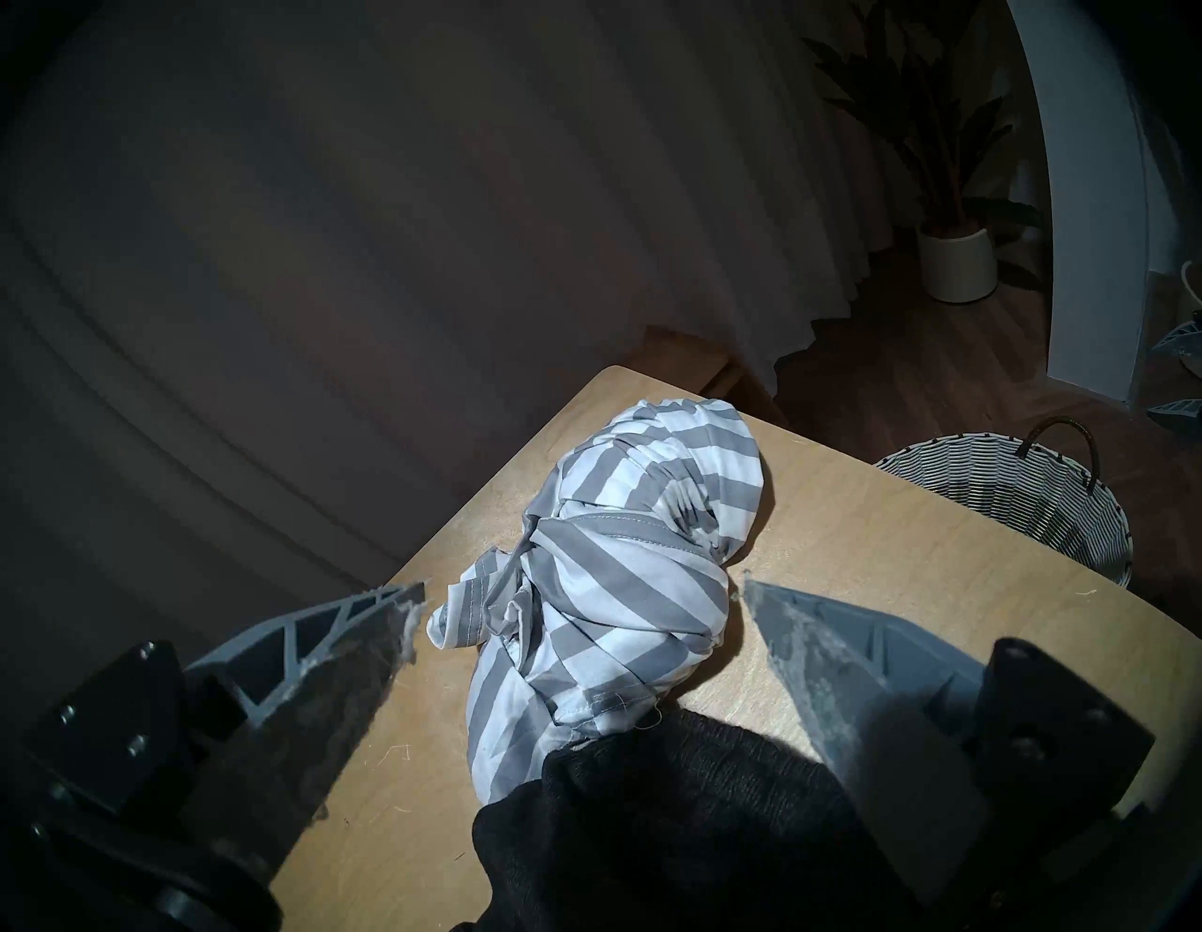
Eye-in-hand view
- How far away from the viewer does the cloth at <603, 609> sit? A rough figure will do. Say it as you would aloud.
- Two hundred seven millimetres.
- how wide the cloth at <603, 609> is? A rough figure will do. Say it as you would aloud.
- One hundred twenty-six millimetres.
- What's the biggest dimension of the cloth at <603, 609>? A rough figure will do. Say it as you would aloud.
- Two hundred eighteen millimetres.
